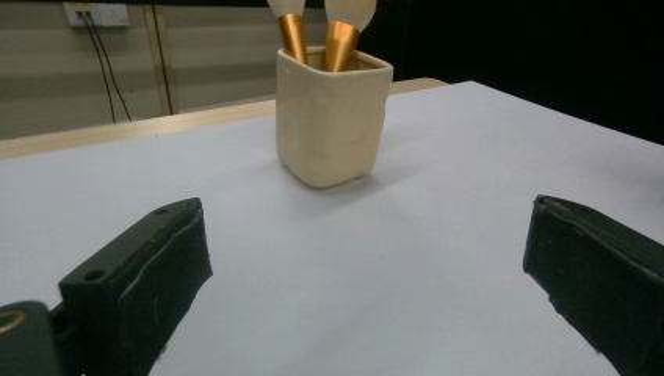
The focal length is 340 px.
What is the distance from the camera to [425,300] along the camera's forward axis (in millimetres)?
223

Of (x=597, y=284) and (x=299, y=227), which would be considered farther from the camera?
(x=299, y=227)

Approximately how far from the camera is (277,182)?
0.32 metres

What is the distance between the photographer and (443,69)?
1316 mm

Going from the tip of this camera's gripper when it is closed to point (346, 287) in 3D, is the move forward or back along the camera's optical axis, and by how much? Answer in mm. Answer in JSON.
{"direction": "forward", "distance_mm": 112}

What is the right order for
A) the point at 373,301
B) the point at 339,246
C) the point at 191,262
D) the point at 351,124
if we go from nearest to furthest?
the point at 191,262 → the point at 373,301 → the point at 339,246 → the point at 351,124

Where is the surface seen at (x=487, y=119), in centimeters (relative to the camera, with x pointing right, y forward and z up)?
(23.6, 51.6, 10.4)

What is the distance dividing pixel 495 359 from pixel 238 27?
1531 mm

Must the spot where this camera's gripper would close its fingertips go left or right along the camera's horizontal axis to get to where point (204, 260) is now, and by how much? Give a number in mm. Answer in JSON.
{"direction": "left", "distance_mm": 43}

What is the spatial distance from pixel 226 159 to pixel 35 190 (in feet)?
0.51

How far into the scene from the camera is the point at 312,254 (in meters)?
0.25

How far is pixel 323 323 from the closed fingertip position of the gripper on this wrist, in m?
0.12

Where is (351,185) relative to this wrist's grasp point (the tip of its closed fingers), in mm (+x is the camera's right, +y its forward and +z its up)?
(9, 214, 10)

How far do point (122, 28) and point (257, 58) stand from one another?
541 millimetres

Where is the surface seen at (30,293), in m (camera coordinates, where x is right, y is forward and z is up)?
(-0.178, 0.198, -0.062)

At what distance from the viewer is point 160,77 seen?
1.31 meters

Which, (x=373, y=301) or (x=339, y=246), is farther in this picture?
(x=339, y=246)

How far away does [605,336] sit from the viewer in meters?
0.07

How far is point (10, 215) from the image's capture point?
0.818ft

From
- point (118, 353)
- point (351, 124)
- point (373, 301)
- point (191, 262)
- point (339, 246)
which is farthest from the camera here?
point (351, 124)

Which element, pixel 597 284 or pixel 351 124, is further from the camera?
pixel 351 124

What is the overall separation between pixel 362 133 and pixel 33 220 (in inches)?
10.26

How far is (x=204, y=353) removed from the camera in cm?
18.0

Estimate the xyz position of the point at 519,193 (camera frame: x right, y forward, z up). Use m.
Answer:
(0.191, 0.347, -0.006)

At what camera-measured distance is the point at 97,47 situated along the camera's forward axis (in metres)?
1.13

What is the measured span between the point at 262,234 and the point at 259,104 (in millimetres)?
326

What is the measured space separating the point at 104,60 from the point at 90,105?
0.17 m
